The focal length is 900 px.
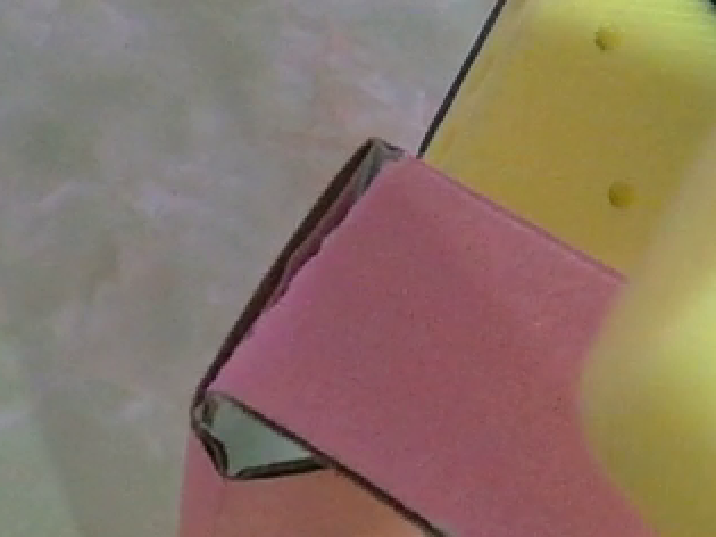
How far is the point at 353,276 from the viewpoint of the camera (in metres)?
0.062

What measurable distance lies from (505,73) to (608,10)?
0.043 feet

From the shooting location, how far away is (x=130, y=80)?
0.265m

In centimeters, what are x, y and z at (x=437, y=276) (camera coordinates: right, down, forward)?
(0.5, 0.1, 6.2)

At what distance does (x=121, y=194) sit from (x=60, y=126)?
3.0 cm

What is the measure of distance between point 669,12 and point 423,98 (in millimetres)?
197

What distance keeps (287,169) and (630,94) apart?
0.537 feet

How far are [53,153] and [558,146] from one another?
0.556ft

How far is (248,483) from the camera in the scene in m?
0.071

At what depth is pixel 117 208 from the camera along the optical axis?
231mm

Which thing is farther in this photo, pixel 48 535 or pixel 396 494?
pixel 48 535

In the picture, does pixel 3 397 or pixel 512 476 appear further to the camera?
pixel 3 397

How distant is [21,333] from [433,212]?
15.9 centimetres

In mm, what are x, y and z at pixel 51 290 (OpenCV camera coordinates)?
(-74, 5, 208)

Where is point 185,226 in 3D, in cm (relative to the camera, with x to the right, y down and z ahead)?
(-4.6, -1.1, 23.4)

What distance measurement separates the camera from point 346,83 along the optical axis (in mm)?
295

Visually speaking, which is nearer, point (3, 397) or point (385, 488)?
point (385, 488)

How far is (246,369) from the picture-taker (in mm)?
60

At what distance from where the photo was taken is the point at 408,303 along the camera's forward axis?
0.202 ft

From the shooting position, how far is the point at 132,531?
6.97 inches

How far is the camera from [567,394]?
60mm
